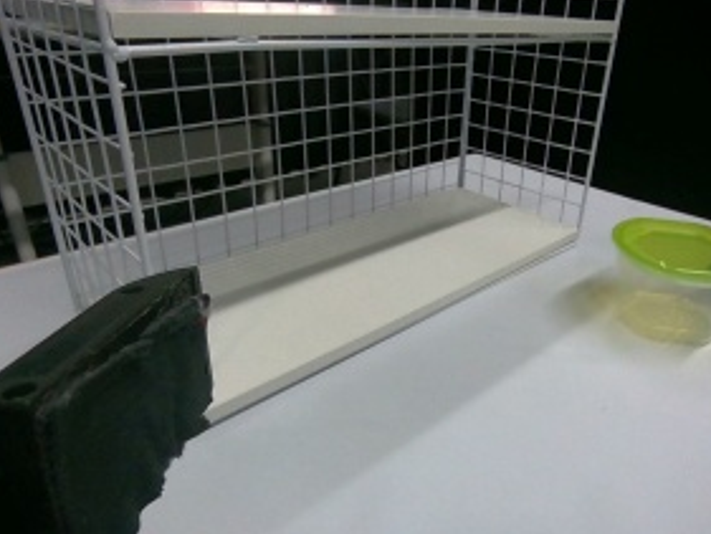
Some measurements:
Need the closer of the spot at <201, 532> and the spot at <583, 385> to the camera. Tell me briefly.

Closer: the spot at <201, 532>

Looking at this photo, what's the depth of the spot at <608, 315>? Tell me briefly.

The depth is 40.0 centimeters.

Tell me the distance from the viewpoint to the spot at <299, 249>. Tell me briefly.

It's about 46.7 centimeters away.

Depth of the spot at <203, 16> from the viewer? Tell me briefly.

About 22.9 centimeters.

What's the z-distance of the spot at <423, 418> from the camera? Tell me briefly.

Its depth is about 30.5 centimeters.

